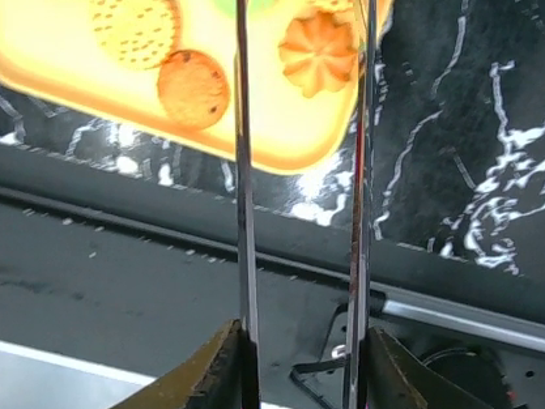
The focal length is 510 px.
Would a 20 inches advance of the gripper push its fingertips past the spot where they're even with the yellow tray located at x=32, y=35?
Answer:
Yes.
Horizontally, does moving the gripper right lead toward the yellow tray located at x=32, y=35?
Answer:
No.
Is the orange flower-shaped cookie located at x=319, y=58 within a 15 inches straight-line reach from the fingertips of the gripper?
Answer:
Yes.
